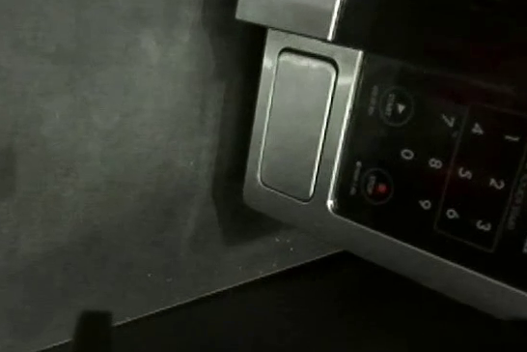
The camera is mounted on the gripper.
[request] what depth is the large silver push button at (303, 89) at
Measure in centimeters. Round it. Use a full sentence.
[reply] The z-distance from the camera to the large silver push button at (303, 89) is 33 cm.
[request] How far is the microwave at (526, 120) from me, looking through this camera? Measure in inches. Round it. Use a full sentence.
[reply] The range from the camera to the microwave at (526, 120) is 11 in.
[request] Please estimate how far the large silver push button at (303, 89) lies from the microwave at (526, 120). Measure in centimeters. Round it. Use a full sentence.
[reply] The vector from the large silver push button at (303, 89) to the microwave at (526, 120) has a length of 10 cm.
